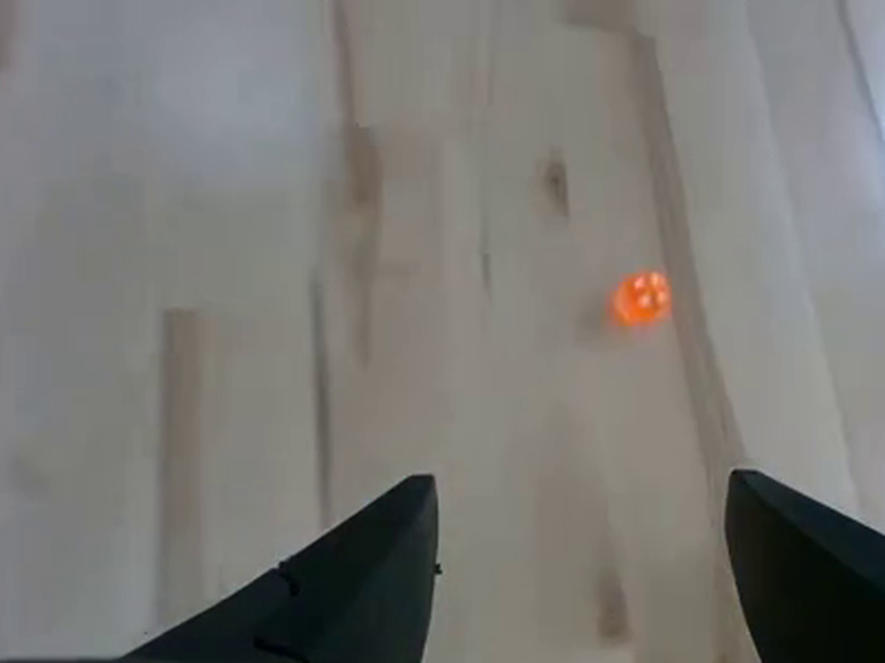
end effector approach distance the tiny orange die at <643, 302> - 5.7 inches
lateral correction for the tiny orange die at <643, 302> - Right
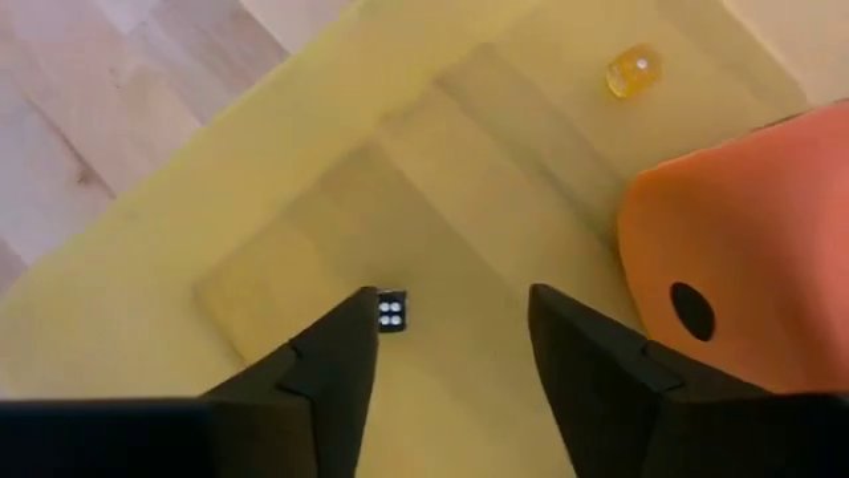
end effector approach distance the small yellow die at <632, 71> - 2.8 inches
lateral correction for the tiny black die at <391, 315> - Left
